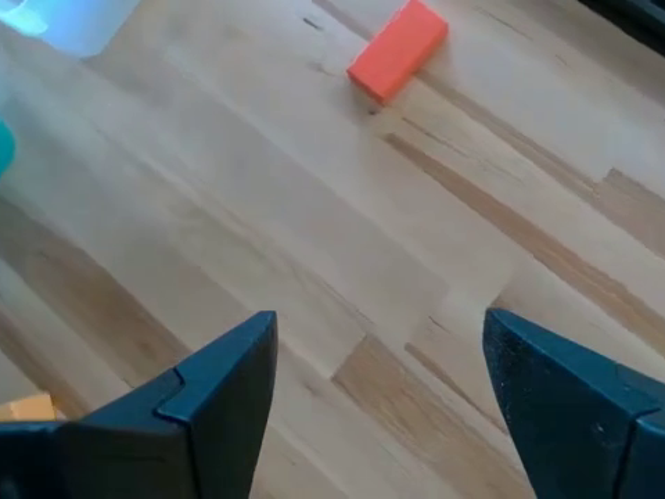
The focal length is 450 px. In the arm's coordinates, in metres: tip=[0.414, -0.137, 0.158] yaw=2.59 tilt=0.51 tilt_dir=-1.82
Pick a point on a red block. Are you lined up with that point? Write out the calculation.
Red block: pixel (399, 49)
Going straight down, the gripper lands at: (404, 314)
Gap right in the image ≈ -0.001 m
Gap up in the image ≈ 0.159 m
Image right, in the arm's axes = (cos(yaw), sin(yaw)) = (cos(2.59), sin(2.59)) = (-0.852, 0.524)
Image up, in the arm's axes = (-sin(yaw), cos(yaw)) = (-0.524, -0.852)
Move = gap right × image right + gap up × image up = -0.001 × (-0.852, 0.524) + 0.159 × (-0.524, -0.852) = (-0.082, -0.136) m
Target = tip + move = (0.414, -0.137) + (-0.082, -0.136) = (0.332, -0.273) m
Distance to move = √((-0.082)² + (-0.136)²) = 0.159 m
Lined up (within 0.02 m)? 0.159 ≥ 0.02, so no
